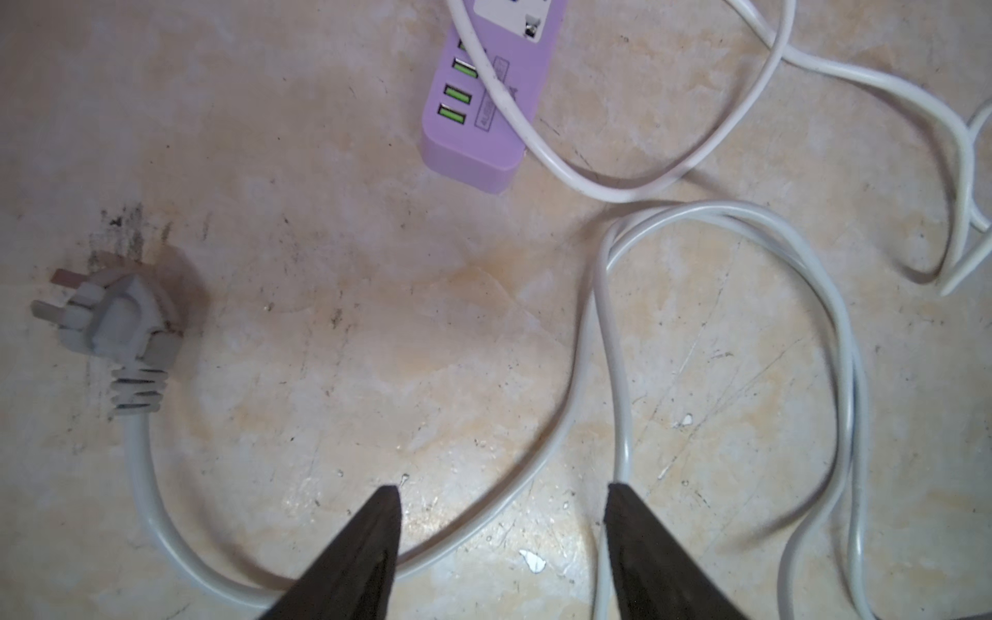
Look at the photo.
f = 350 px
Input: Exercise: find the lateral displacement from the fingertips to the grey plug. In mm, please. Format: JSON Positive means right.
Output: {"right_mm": -155}
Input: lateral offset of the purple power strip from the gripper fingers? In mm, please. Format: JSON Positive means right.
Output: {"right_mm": -13}
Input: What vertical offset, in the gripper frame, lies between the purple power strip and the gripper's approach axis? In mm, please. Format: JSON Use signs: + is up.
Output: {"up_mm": 76}
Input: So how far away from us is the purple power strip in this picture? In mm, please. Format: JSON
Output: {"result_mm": 162}
